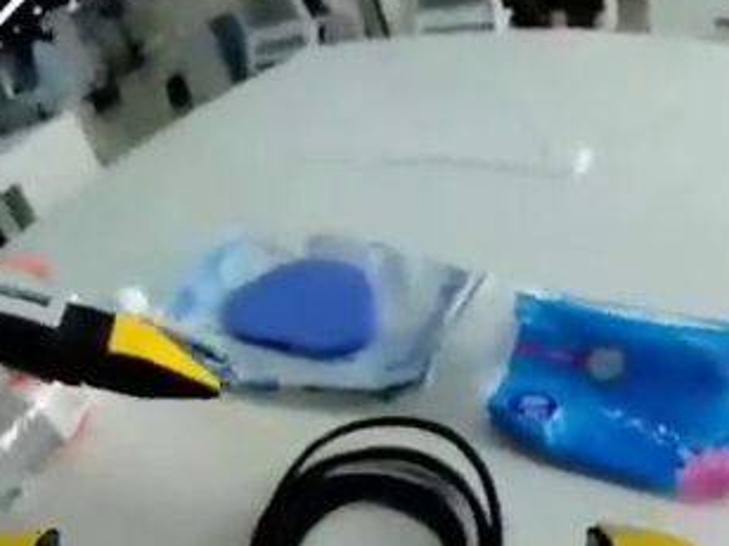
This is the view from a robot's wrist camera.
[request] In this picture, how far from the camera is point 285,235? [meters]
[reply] 0.419 meters
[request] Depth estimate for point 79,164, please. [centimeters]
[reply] 194.3 centimeters
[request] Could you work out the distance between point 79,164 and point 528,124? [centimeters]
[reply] 206.1 centimeters
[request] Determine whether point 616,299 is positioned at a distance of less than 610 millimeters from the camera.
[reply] yes
